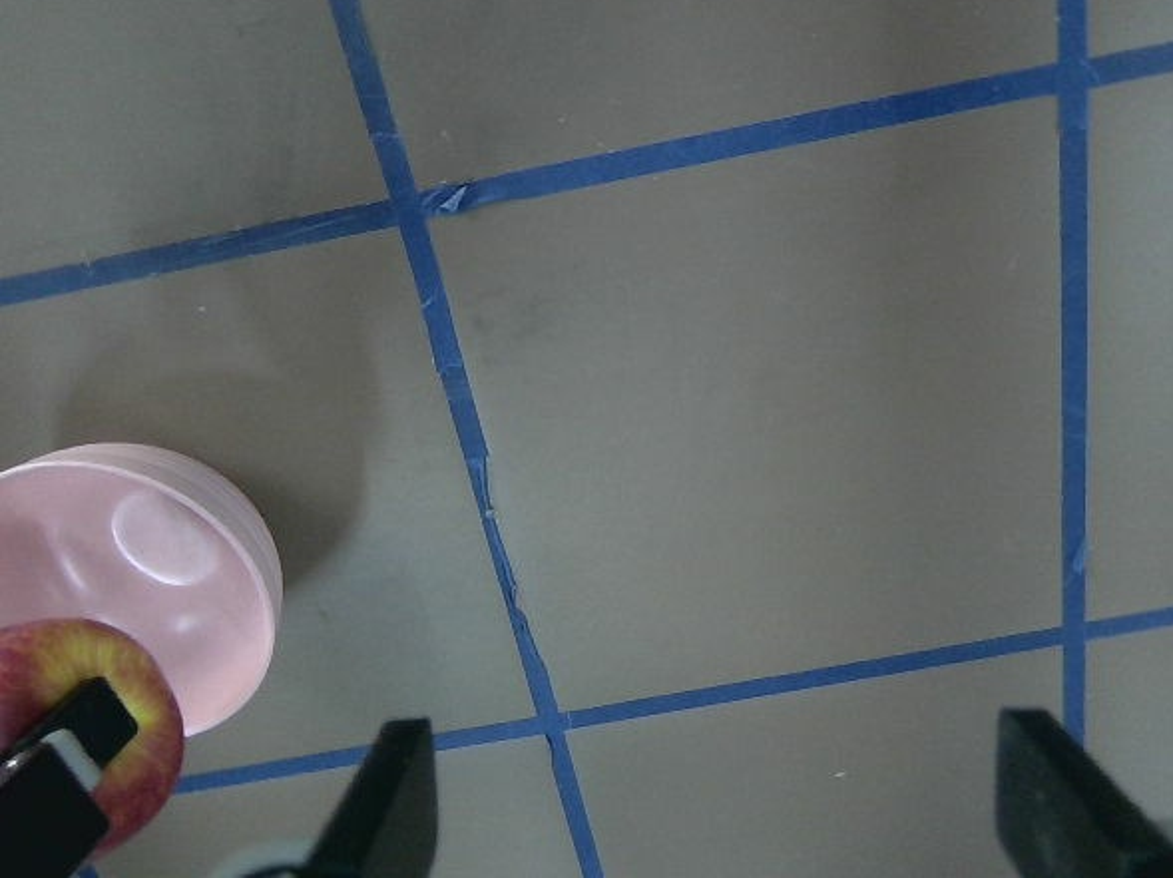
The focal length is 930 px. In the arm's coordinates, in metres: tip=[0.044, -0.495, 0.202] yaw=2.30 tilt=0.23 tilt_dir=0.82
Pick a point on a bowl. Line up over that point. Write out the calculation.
Bowl: pixel (134, 538)
Going straight down, the gripper lands at: (664, 386)
Error right in the image ≈ -0.213 m
Error up in the image ≈ -0.059 m
Image right, in the arm's axes = (cos(yaw), sin(yaw)) = (cos(2.30), sin(2.30)) = (-0.666, 0.746)
Image up, in the arm's axes = (-sin(yaw), cos(yaw)) = (-0.746, -0.666)
Move = error right · image right + error up · image up = -0.213 · (-0.666, 0.746) + (-0.059) · (-0.746, -0.666) = (0.186, -0.120) m
New position = tip + move = (0.044, -0.495) + (0.186, -0.120) = (0.230, -0.615) m
Distance to move = √(0.186² + (-0.120)²) = 0.221 m
Lined up already (within 0.02 m)? 0.221 ≥ 0.02, so no
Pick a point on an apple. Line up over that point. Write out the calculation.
Apple: pixel (50, 658)
Going straight down, the gripper lands at: (664, 386)
Error right in the image ≈ -0.175 m
Error up in the image ≈ -0.040 m
Image right, in the arm's axes = (cos(yaw), sin(yaw)) = (cos(2.30), sin(2.30)) = (-0.666, 0.746)
Image up, in the arm's axes = (-sin(yaw), cos(yaw)) = (-0.746, -0.666)
Move = error right · image right + error up · image up = -0.175 · (-0.666, 0.746) + (-0.040) · (-0.746, -0.666) = (0.146, -0.104) m
New position = tip + move = (0.044, -0.495) + (0.146, -0.104) = (0.190, -0.599) m
Distance to move = √(0.146² + (-0.104)²) = 0.179 m
Lined up already (within 0.02 m)? 0.179 ≥ 0.02, so no
